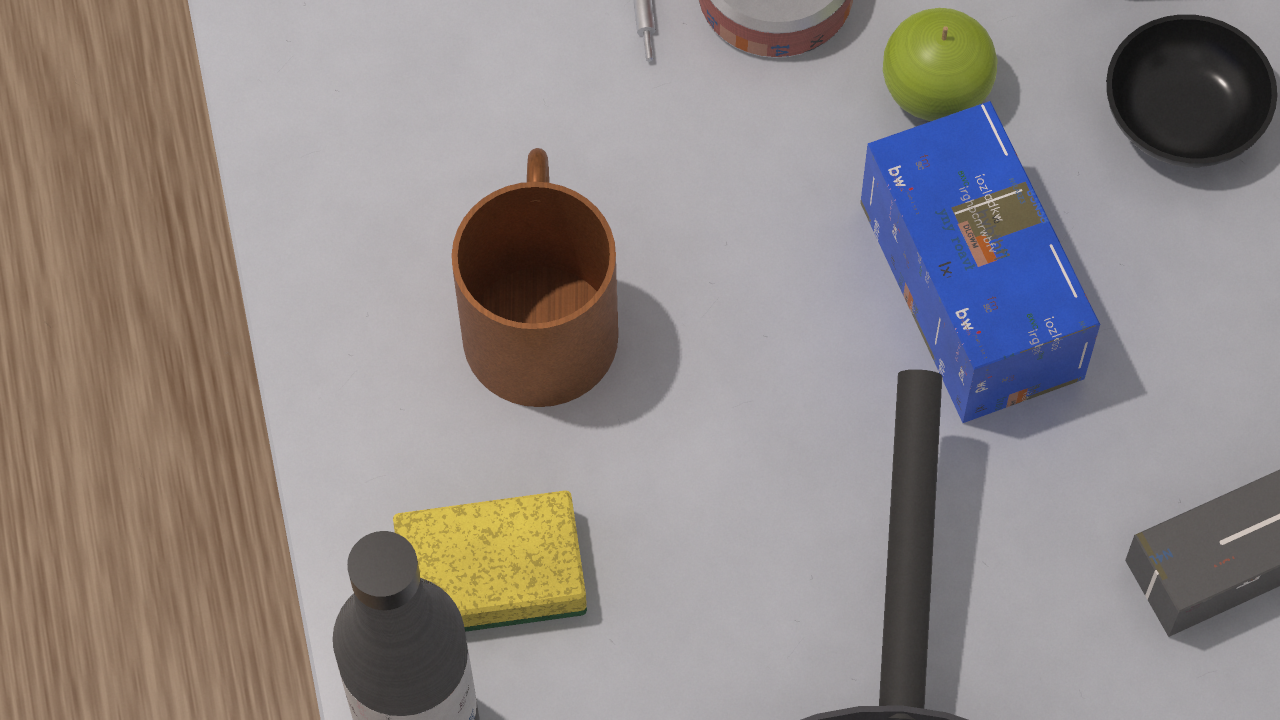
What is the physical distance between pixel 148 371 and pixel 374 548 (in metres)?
1.224

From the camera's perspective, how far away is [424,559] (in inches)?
62.98

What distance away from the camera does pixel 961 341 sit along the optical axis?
1602 millimetres

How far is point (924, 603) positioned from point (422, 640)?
26.8 centimetres

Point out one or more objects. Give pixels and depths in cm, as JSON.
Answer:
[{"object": "mug", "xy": [536, 278], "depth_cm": 168.9}, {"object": "plug", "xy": [645, 24], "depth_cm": 174.5}]

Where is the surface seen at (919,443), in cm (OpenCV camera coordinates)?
(13.6, 4.1, 157.8)

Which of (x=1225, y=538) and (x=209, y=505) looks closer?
(x=1225, y=538)

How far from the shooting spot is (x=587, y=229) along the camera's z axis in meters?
1.628

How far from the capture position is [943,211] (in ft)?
5.352

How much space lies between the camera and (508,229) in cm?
164.4

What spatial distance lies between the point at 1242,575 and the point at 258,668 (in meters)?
1.071

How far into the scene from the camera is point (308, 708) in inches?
96.71

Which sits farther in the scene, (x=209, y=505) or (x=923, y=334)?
(x=209, y=505)

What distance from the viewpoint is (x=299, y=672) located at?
246.9cm

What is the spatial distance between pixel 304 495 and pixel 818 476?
10.30 inches

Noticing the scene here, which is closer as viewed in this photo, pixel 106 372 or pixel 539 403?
pixel 539 403

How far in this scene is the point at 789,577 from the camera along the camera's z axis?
1.623m

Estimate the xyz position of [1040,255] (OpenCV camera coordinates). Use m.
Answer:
(0.201, -0.052, 1.621)
